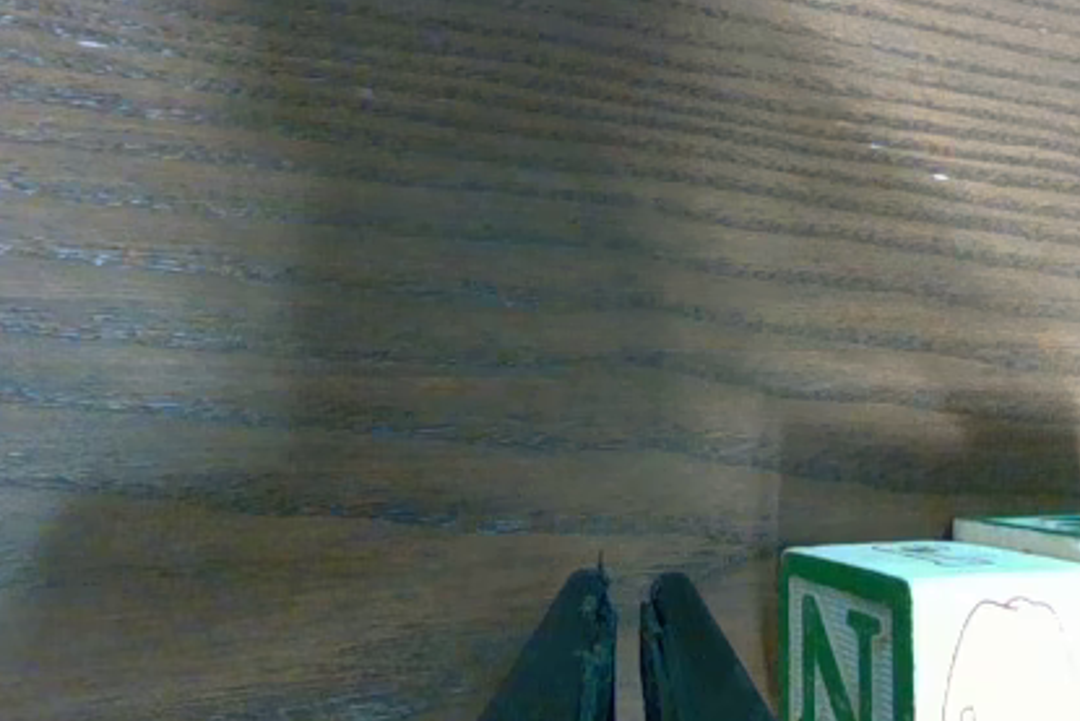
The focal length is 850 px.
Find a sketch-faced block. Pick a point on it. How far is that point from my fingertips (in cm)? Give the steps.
Where the fingertips would meet: pixel (620, 619), depth ≈ 9.5 cm
Sketch-faced block: pixel (930, 696), depth ≈ 9.4 cm
Forward = object depth - fingertip depth = 9.4 - 9.5 = -0.1 cm
Right of the fingertips ≈ 3.5 cm
Down from the fingertips ≈ 0.8 cm
Distance = sqrt(forward^2 + right^2 + down^2) = sqrt((-0.1)^2 + 3.5^2 + 0.8^2) = 3.6 cm
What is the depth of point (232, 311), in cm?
10.0
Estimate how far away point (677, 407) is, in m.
0.119
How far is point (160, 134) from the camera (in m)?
0.100
